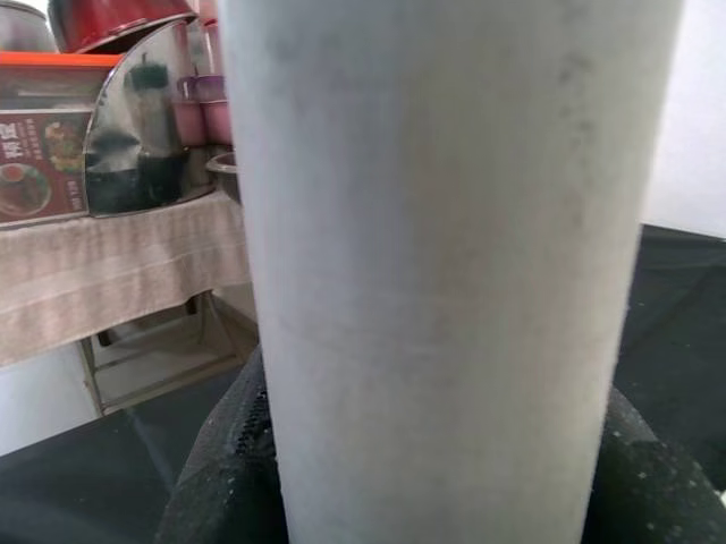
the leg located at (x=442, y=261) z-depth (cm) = 5
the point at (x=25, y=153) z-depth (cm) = 73
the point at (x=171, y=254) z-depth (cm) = 86
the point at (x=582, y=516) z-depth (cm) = 7
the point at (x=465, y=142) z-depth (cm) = 5
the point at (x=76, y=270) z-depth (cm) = 77
